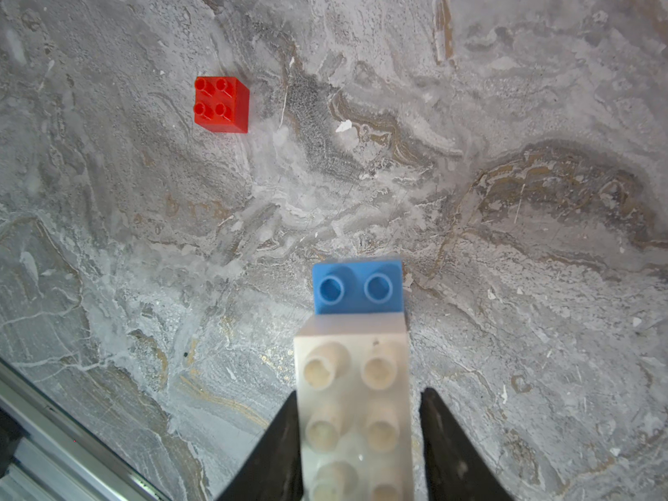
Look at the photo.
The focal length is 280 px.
(1) If the image were flipped horizontally, which would be further left, the white brick at (356, 404) or the loose red lego brick at (221, 105)?
Solution: The white brick
(2) If the image were flipped so that up becomes down, which side of the loose red lego brick at (221, 105) would the white brick at (356, 404) be on, left or right?
Solution: Right
(3) Suppose the white brick at (356, 404) were placed in the loose red lego brick at (221, 105)'s spot. Would it appear larger in the camera image than it does now?
Solution: No
(4) Assuming they are the same real size, which would fill more of this camera's frame, the white brick at (356, 404) or the loose red lego brick at (221, 105)?
Solution: The white brick
(5) Ranked by vertical place in the image, with rank 1 nearest the top edge, which of the white brick at (356, 404) or the loose red lego brick at (221, 105) has the higher-numbered rank?
Solution: The white brick
